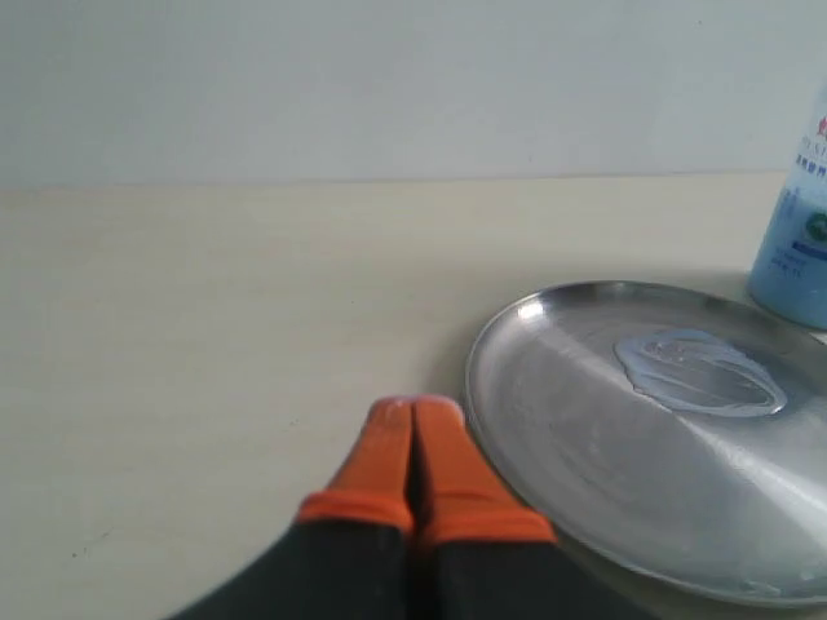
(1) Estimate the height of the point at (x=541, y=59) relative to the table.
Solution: approx. 12.7 cm
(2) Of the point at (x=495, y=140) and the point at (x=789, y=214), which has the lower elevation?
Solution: the point at (x=495, y=140)
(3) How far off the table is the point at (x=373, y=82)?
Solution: approx. 10.6 cm
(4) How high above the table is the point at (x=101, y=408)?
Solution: approx. 0.0 cm
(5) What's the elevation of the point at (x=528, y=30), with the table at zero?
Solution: approx. 15.4 cm
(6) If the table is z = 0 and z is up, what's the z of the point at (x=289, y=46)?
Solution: approx. 13.9 cm
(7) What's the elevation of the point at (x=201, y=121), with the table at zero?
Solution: approx. 6.9 cm
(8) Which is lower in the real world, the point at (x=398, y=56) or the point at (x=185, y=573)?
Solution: the point at (x=185, y=573)
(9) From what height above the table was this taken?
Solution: approx. 27.0 cm
